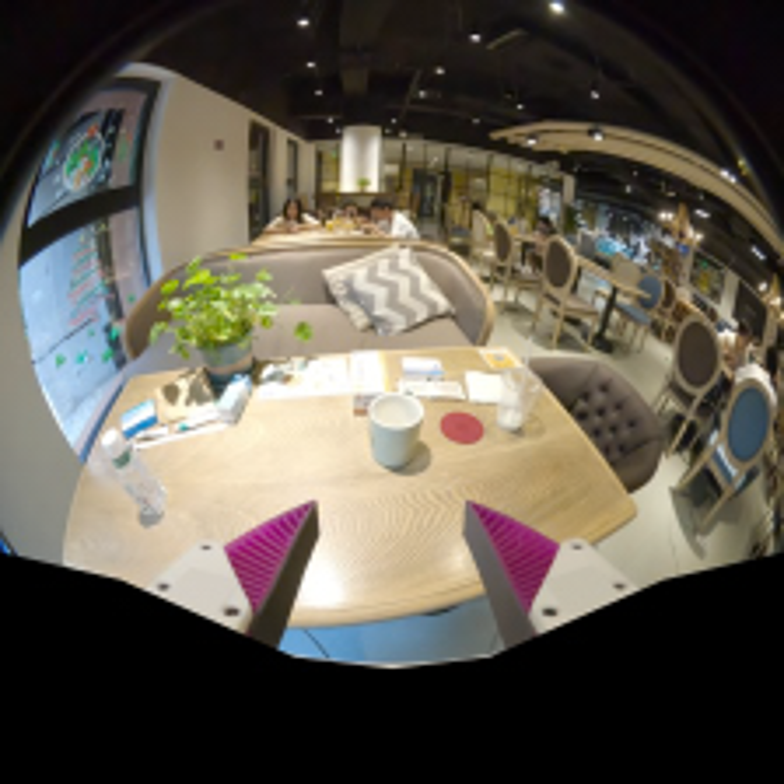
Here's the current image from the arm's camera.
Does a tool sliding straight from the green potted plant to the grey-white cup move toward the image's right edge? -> yes
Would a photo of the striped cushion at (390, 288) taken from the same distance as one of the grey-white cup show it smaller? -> no
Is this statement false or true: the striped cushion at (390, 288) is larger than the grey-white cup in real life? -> true
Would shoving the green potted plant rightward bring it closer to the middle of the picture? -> yes
